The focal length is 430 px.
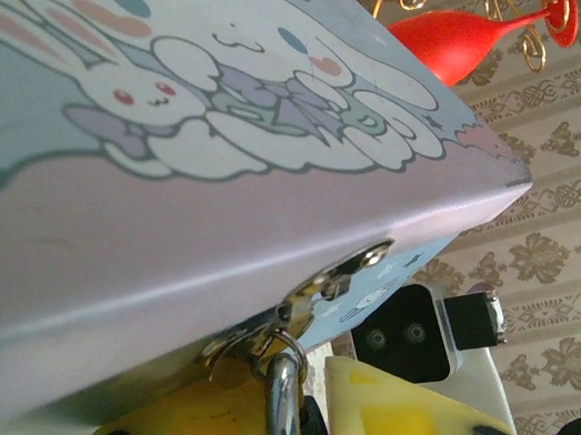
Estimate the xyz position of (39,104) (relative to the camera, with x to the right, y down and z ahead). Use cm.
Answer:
(-2.7, -1.2, 4.7)

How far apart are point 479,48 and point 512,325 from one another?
363 millimetres

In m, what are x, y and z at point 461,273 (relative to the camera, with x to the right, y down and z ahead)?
(0.236, 0.078, 0.594)

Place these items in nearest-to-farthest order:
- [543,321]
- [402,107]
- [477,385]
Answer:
[402,107] → [477,385] → [543,321]

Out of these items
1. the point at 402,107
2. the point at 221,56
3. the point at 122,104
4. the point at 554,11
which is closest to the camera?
the point at 122,104

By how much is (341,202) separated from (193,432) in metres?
0.041

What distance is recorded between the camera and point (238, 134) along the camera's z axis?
0.061 meters

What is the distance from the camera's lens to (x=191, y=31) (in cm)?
7.4

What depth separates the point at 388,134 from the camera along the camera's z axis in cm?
8.6

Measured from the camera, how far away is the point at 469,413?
67mm

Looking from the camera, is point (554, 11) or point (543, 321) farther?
point (543, 321)

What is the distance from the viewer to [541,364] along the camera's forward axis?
1.830ft

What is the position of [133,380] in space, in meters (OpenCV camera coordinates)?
(-0.022, 0.023, 0.062)

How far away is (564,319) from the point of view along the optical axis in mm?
551

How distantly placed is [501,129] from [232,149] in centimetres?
61.4

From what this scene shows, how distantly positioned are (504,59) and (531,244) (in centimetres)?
25.4

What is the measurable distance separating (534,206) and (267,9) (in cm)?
57.4

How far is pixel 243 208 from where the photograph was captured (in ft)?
0.174

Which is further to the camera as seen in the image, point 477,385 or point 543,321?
point 543,321

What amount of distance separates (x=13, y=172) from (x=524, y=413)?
0.673m

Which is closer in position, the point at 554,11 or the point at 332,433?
the point at 332,433

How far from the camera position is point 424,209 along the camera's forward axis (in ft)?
0.249

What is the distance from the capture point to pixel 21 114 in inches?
1.77
